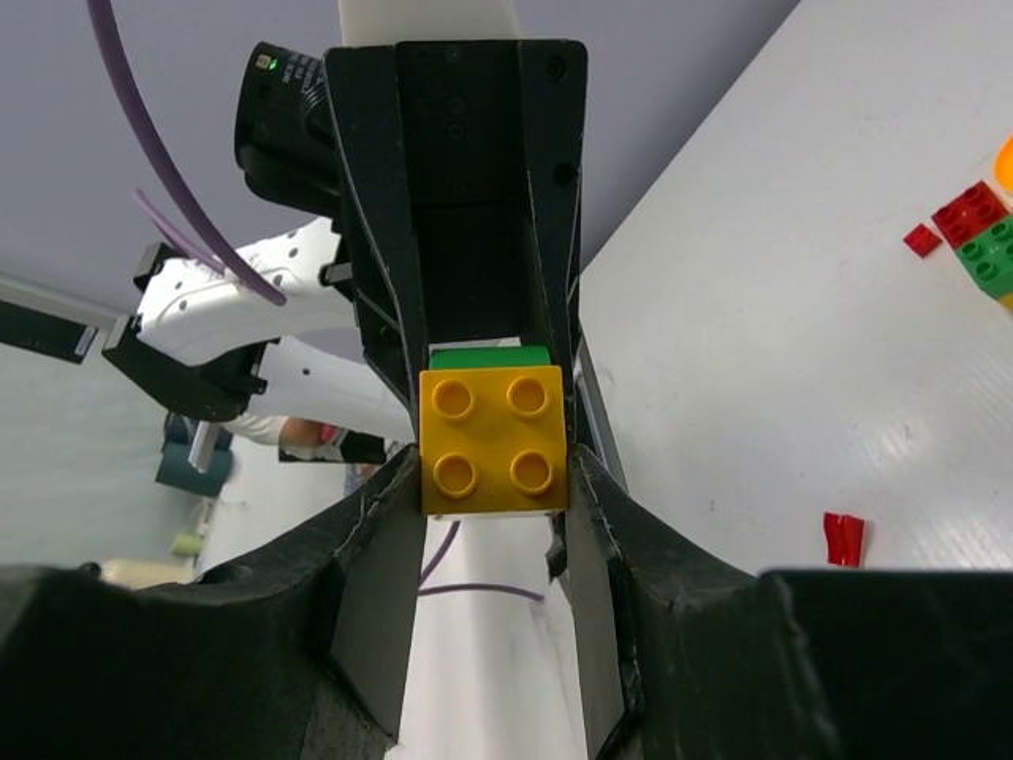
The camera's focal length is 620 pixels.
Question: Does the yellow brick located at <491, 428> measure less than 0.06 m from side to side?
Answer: yes

